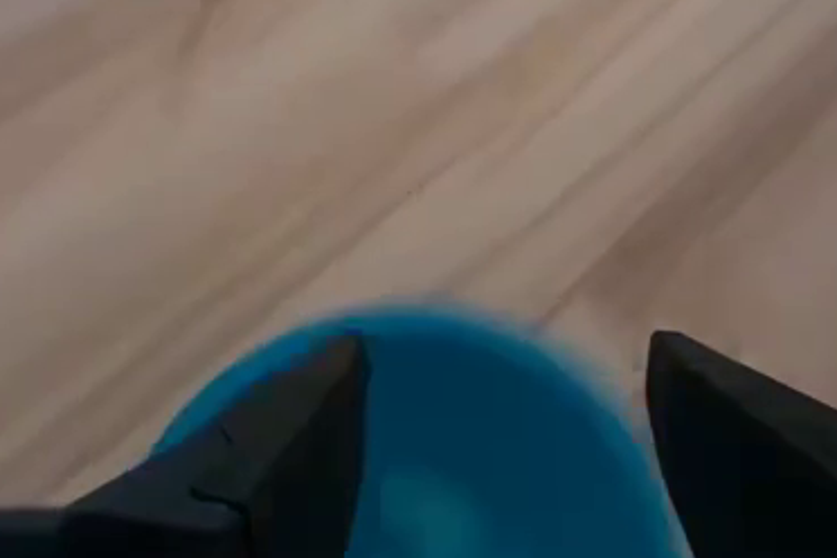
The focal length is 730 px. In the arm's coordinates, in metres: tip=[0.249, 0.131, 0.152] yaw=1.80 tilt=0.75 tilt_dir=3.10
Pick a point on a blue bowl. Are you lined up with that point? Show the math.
Blue bowl: pixel (453, 487)
Where the gripper would land, going straight down: (384, 454)
Offset right in the picture ≈ 0.024 m
Offset up in the picture ≈ -0.011 m
Picture right, in the arm's axes = (cos(yaw), sin(yaw)) = (cos(1.80), sin(1.80)) = (-0.227, 0.974)
Picture up, in the arm's axes = (-sin(yaw), cos(yaw)) = (-0.974, -0.227)
Move = offset right · picture right + offset up · picture up = 0.024 · (-0.227, 0.974) + (-0.011) · (-0.974, -0.227) = (0.005, 0.026) m
New position = tip + move = (0.249, 0.131) + (0.005, 0.026) = (0.254, 0.157) m
Length of the move = √(0.005² + 0.026²) = 0.026 m
Lined up (within 0.02 m)? 0.026 ≥ 0.02, so no
